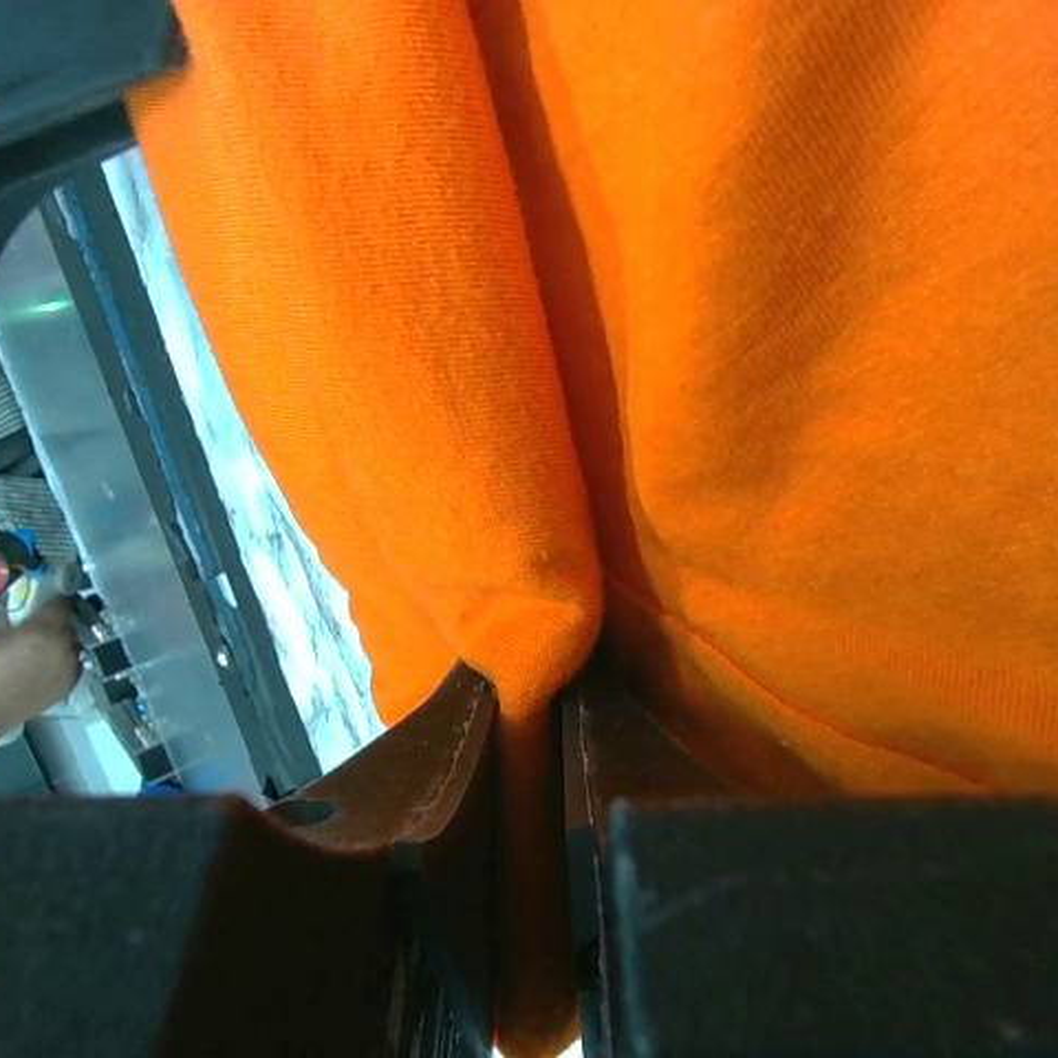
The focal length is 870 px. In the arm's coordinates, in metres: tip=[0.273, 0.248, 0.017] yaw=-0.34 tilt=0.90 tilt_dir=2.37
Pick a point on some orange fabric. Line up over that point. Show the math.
Orange fabric: at (823, 340)
Going straight down, the gripper lands at: (541, 647)
Gap right in the picture ≈ 0.047 m
Gap up in the picture ≈ 0.065 m
Picture right, in the arm's axes = (cos(yaw), sin(yaw)) = (cos(-0.34), sin(-0.34)) = (0.943, -0.333)
Picture up, in the arm's axes = (-sin(yaw), cos(yaw)) = (0.333, 0.943)
Move = gap right × picture right + gap up × picture up = 0.047 × (0.943, -0.333) + 0.065 × (0.333, 0.943) = (0.066, 0.046) m
Target = tip + move = (0.273, 0.248) + (0.066, 0.046) = (0.339, 0.294) m
Distance to move = √(0.066² + 0.046²) = 0.080 m
Lined up before the move (within 0.02 m)? 0.080 ≥ 0.02, so no
